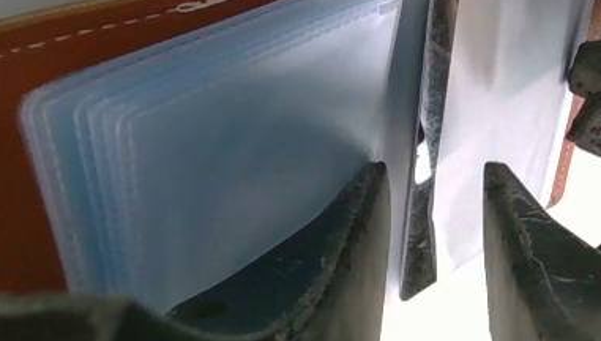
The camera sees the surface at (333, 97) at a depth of 12.1cm.
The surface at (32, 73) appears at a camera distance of 9.9cm.
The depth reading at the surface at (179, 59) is 10.5cm.
